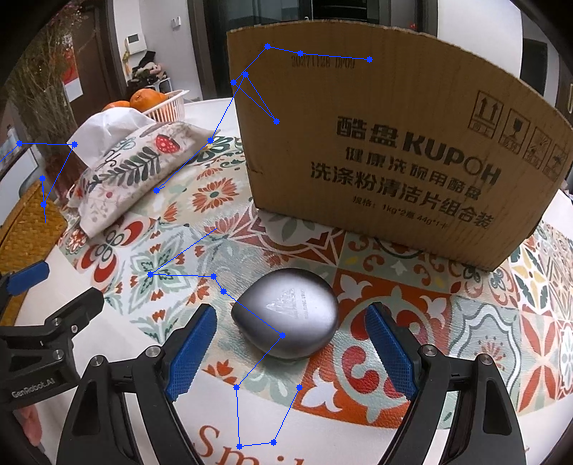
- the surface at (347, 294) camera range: 14.2 centimeters.
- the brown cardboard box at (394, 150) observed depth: 10.3 centimeters.
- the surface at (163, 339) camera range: 12.5 centimeters.
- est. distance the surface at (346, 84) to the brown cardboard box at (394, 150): 4.4 centimeters.
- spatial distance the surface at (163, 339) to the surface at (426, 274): 19.8 centimeters.
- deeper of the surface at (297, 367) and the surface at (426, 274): The surface at (426, 274).
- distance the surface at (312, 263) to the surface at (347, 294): 3.4 centimeters.
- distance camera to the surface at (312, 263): 15.9 centimeters.
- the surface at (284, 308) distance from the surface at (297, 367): 3.9 centimeters.
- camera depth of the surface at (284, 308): 11.0 centimeters.
